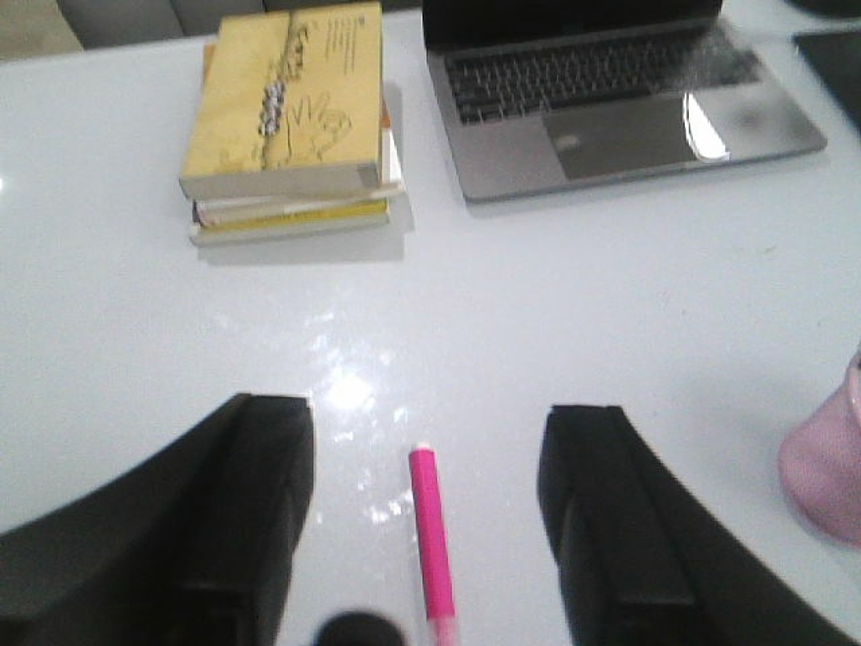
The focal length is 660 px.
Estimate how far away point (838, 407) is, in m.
0.341
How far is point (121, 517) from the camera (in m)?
0.074
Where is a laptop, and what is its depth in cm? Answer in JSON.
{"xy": [563, 93], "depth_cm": 58.8}
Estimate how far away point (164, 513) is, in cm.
7.5
